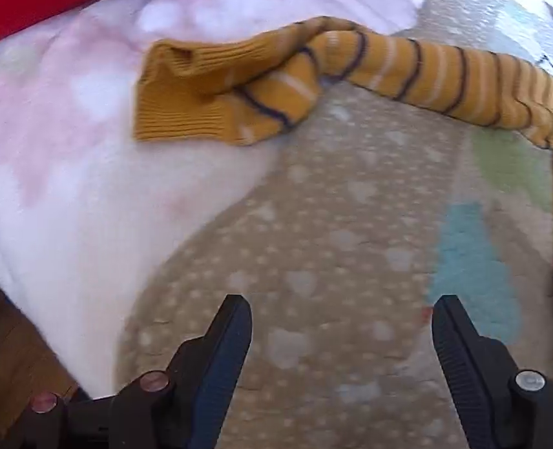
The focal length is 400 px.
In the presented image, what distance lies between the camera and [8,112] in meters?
0.165

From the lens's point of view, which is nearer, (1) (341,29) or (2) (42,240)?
(2) (42,240)

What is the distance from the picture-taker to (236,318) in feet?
0.357

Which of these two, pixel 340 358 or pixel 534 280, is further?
pixel 534 280

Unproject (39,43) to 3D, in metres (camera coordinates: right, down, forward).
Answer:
(-0.143, -0.100, 0.184)

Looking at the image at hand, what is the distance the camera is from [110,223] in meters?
0.157

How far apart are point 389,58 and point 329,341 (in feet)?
0.552

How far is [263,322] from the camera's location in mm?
147

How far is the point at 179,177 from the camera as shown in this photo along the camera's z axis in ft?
0.560

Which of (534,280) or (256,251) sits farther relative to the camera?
(534,280)

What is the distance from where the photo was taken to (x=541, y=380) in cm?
6.6

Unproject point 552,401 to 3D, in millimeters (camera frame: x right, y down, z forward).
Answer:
(53, 37, 59)

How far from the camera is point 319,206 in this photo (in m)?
0.180

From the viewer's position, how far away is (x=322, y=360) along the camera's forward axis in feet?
0.473

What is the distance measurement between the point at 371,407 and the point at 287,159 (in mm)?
117

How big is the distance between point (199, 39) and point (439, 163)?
177 millimetres

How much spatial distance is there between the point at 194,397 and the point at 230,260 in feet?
0.264
